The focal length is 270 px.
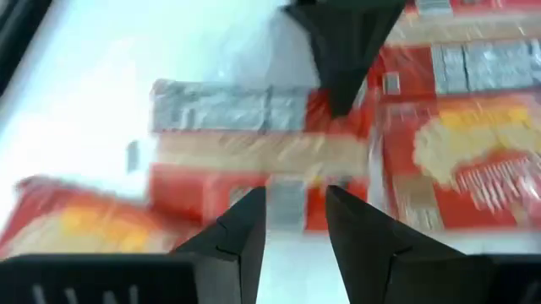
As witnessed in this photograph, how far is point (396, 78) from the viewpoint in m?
0.213

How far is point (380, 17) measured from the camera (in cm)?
14.8

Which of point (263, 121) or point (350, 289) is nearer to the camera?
point (350, 289)

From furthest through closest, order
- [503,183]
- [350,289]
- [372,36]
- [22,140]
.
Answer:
1. [22,140]
2. [503,183]
3. [372,36]
4. [350,289]

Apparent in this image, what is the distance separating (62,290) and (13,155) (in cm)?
25.5

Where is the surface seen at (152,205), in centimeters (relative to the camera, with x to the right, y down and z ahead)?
(-8.9, 3.7, 20.2)

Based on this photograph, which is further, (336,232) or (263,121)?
(263,121)

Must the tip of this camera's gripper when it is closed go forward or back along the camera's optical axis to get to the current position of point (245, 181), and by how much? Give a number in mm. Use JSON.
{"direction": "forward", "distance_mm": 95}

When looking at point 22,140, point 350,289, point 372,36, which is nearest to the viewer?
point 350,289

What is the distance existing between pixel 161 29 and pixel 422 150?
0.237 meters

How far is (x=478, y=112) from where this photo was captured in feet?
0.657

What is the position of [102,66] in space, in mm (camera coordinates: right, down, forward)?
(-147, -77, 234)

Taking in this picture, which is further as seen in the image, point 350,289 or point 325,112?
point 325,112

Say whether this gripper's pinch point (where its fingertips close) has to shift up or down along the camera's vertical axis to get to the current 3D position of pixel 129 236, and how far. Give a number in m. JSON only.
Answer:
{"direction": "down", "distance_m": 0.037}

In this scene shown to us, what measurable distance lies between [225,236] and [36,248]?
0.193m

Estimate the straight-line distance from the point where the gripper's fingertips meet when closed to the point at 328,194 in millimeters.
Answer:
13

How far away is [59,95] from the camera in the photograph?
22.9cm

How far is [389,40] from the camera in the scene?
22.0 centimetres

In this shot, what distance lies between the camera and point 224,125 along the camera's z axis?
217mm

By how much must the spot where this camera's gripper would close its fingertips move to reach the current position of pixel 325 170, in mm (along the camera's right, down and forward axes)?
(29, -8, 96)

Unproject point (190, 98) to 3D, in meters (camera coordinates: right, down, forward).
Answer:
(-0.067, -0.046, 0.224)

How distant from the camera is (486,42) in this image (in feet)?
0.706

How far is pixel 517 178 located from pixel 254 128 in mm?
187

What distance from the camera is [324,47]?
15.7cm

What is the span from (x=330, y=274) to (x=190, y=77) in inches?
7.36

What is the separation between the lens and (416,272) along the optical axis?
0.165 ft
